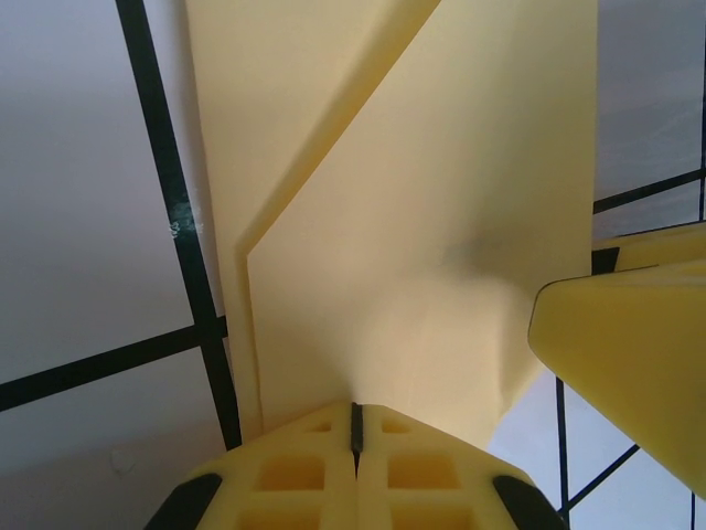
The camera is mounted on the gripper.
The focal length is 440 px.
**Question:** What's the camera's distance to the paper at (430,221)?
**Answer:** Approximately 9.8cm.

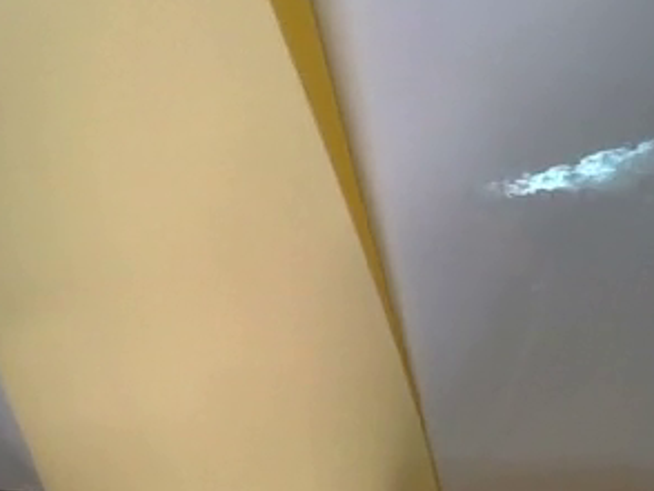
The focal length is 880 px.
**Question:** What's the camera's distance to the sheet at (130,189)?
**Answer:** Approximately 11.7cm.

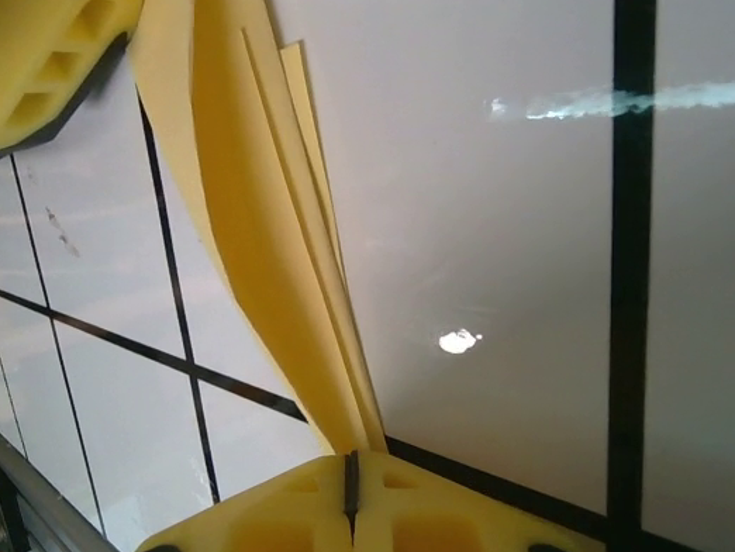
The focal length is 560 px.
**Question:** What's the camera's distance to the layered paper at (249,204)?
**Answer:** Approximately 9.6cm.

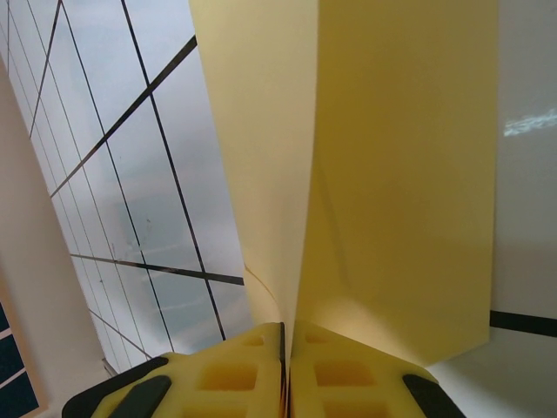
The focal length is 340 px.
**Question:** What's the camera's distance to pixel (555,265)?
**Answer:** Approximately 6.4cm.

